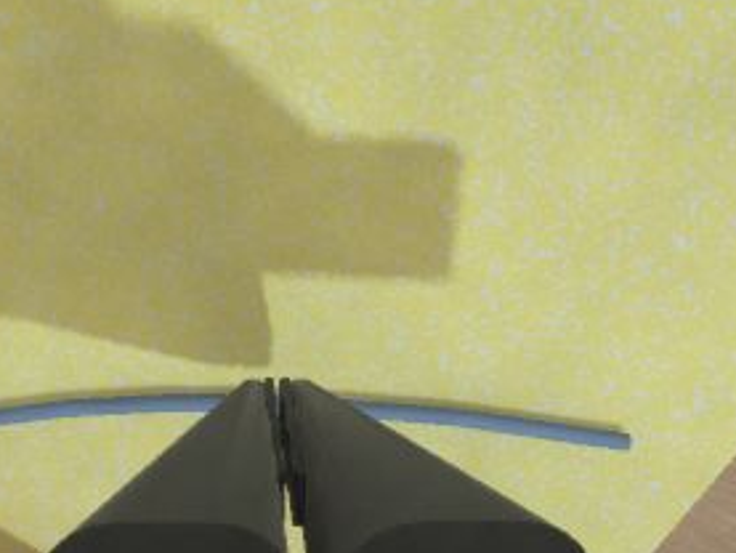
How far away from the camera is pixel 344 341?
0.465 feet

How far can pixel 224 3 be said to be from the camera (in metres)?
0.12

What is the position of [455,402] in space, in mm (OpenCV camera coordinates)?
(16, 24, 149)

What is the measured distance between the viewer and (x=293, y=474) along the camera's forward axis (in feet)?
0.35

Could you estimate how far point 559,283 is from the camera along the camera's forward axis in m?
0.14

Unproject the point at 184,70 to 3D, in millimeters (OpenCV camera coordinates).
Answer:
(-31, -34, 120)

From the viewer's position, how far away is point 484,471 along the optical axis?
0.16 m

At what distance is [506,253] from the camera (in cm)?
14.0

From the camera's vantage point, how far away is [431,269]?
5.47 inches

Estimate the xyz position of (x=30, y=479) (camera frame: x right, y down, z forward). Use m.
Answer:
(-0.069, 0.042, 0.144)

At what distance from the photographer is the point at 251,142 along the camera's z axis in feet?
0.41

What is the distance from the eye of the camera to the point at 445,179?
133mm
